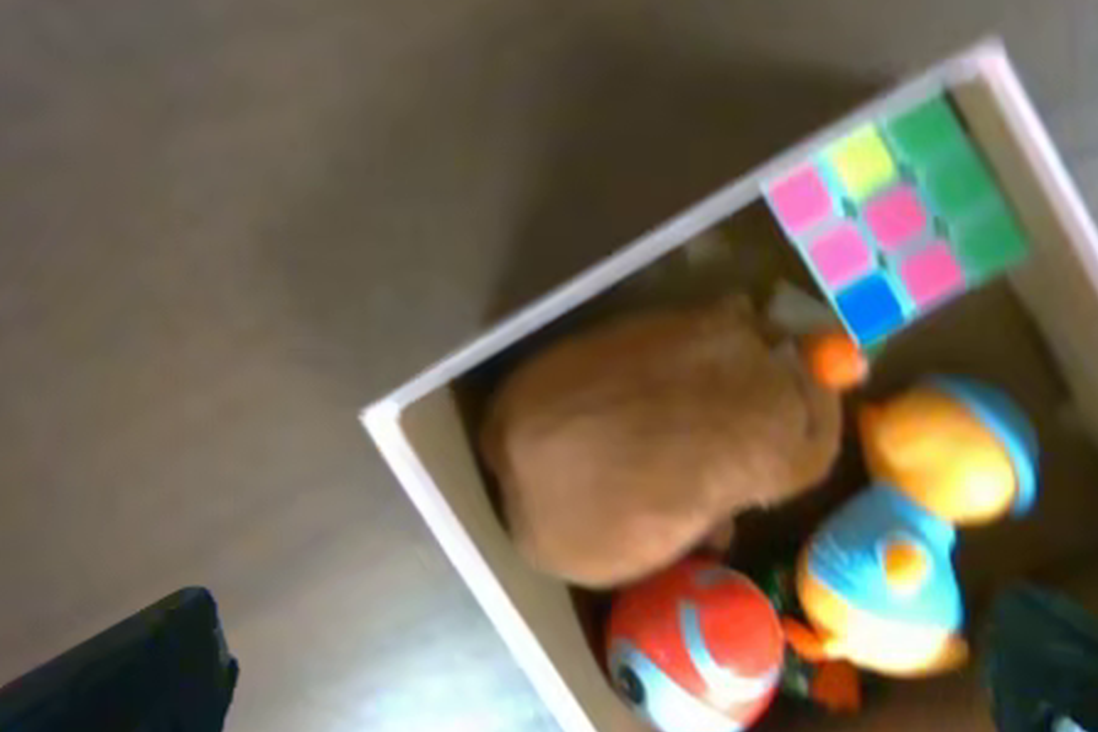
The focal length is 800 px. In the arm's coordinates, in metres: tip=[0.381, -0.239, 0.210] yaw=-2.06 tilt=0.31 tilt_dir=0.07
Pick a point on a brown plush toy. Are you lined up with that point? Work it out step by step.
Brown plush toy: at (664, 426)
Where the gripper would land: (691, 365)
Error right in the image ≈ -0.007 m
Error up in the image ≈ -0.017 m
Image right, in the arm's axes = (cos(yaw), sin(yaw)) = (cos(-2.06), sin(-2.06)) = (-0.470, -0.883)
Image up, in the arm's axes = (-sin(yaw), cos(yaw)) = (0.883, -0.470)
Move = error right * image right + error up * image up = -0.007 * (-0.470, -0.883) + (-0.017) * (0.883, -0.470) = (-0.012, 0.014) m
Target = tip + move = (0.381, -0.239) + (-0.012, 0.014) = (0.369, -0.225) m
Distance to move = sqrt((-0.012)^2 + 0.014^2) = 0.018 m
Lined up (within 0.02 m)? 0.018 < 0.02, so yes
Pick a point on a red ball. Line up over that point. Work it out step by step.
Red ball: at (696, 647)
Where the gripper would land: (691, 365)
Error right in the image ≈ 0.004 m
Error up in the image ≈ -0.087 m
Image right, in the arm's axes = (cos(yaw), sin(yaw)) = (cos(-2.06), sin(-2.06)) = (-0.470, -0.883)
Image up, in the arm's axes = (-sin(yaw), cos(yaw)) = (0.883, -0.470)
Move = error right * image right + error up * image up = 0.004 * (-0.470, -0.883) + (-0.087) * (0.883, -0.470) = (-0.079, 0.037) m
Target = tip + move = (0.381, -0.239) + (-0.079, 0.037) = (0.302, -0.202) m
Distance to move = sqrt((-0.079)^2 + 0.037^2) = 0.087 m
Lined up to begin with (within 0.02 m)? 0.087 >= 0.02, so no
